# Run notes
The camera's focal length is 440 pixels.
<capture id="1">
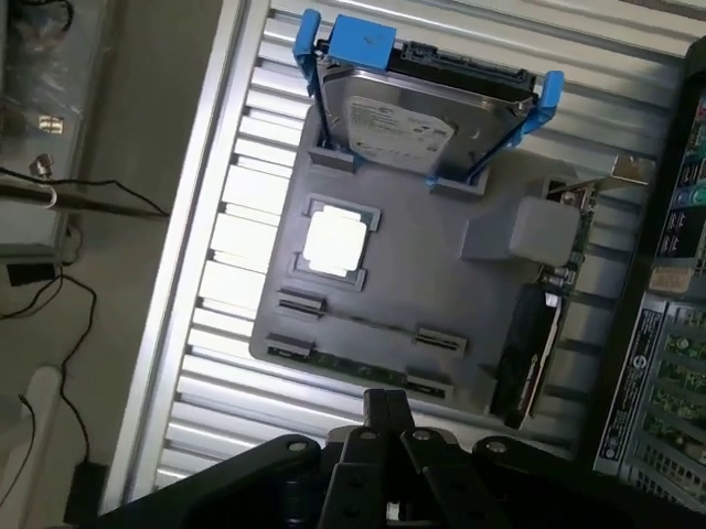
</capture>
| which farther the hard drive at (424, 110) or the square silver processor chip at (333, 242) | square silver processor chip |
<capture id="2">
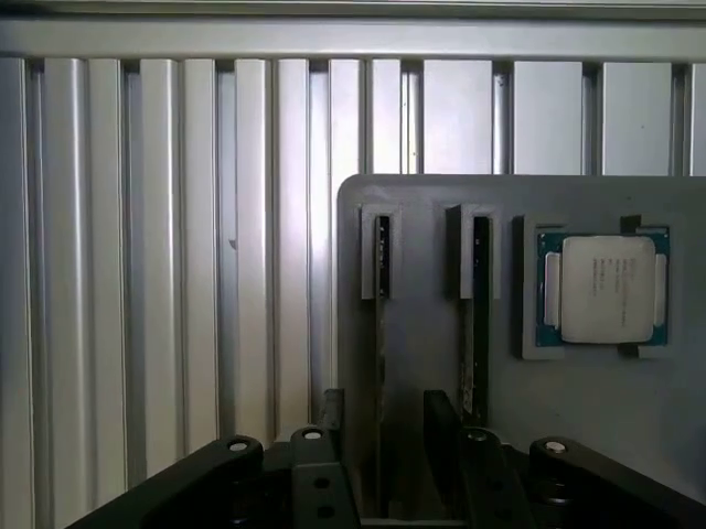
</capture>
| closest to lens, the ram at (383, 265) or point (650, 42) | ram at (383, 265) |
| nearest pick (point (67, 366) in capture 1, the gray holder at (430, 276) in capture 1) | gray holder at (430, 276) in capture 1 |
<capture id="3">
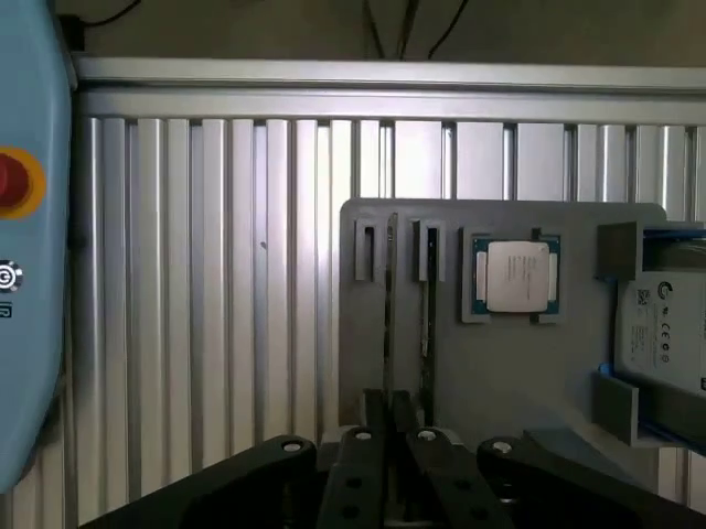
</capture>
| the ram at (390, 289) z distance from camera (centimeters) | 26.7 |
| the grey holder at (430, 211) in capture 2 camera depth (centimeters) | 18.0 |
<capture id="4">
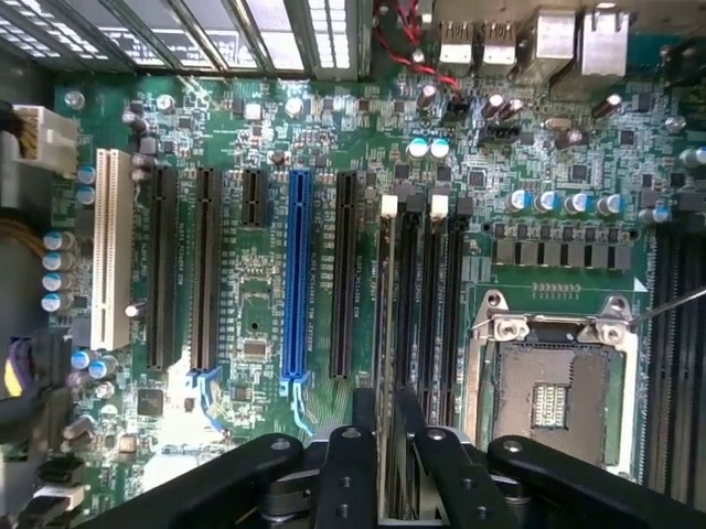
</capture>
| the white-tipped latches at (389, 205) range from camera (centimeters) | 17.9 |
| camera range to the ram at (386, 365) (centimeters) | 19.4 |
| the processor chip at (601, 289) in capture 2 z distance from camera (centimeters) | 16.9 |
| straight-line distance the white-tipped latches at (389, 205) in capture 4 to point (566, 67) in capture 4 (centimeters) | 9.1 |
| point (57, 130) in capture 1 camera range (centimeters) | 108.3 |
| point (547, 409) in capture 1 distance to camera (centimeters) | 34.9 |
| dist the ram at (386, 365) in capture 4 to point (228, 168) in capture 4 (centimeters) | 11.4 |
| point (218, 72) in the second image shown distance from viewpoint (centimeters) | 19.0 |
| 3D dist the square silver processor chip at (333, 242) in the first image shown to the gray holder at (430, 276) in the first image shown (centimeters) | 8.0 |
